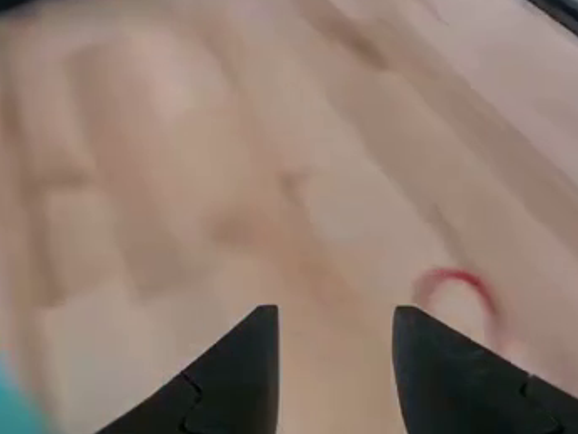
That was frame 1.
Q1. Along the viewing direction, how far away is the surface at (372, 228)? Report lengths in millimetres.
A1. around 248 mm

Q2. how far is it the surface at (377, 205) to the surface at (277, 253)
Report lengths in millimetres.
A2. around 53 mm

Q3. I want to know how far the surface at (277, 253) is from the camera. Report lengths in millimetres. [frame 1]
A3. around 248 mm

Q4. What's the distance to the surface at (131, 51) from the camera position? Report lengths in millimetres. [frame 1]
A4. around 358 mm

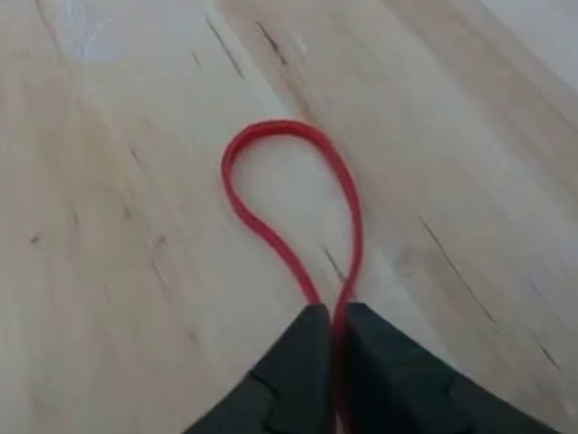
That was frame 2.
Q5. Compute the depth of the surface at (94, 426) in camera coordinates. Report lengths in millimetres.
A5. around 100 mm

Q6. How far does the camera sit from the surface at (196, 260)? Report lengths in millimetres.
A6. around 118 mm

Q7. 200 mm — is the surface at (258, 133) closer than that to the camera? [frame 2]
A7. yes

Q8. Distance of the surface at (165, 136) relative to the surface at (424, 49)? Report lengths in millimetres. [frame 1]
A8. around 156 mm

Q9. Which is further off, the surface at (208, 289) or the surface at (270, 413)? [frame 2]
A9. the surface at (208, 289)

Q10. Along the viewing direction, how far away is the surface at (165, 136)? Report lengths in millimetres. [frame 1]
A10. around 306 mm

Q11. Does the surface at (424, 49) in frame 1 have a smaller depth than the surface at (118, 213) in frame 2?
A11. no

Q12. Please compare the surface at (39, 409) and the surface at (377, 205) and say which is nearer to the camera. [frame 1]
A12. the surface at (39, 409)

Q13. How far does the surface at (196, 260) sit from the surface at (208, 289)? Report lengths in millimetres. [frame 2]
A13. around 7 mm

